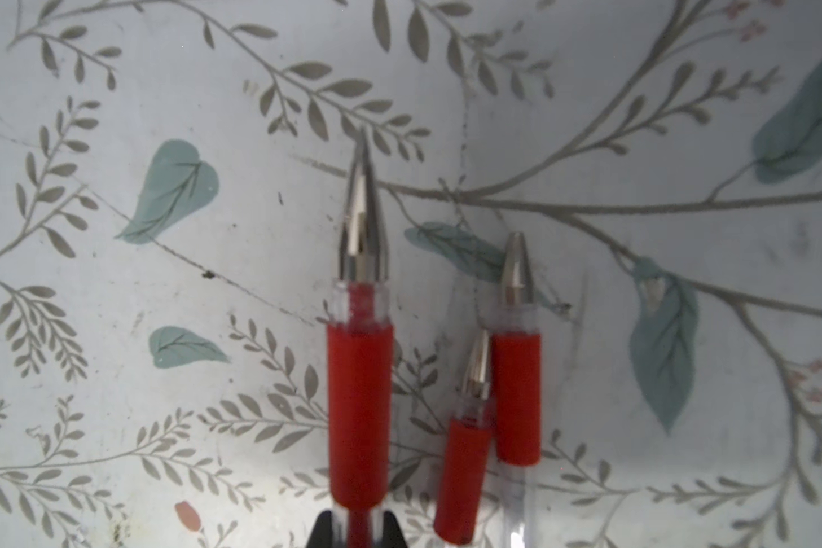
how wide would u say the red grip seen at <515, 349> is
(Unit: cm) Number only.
1.0
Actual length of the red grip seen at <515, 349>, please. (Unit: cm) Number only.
3.0
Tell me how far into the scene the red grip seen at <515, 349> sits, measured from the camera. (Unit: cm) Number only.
8.8
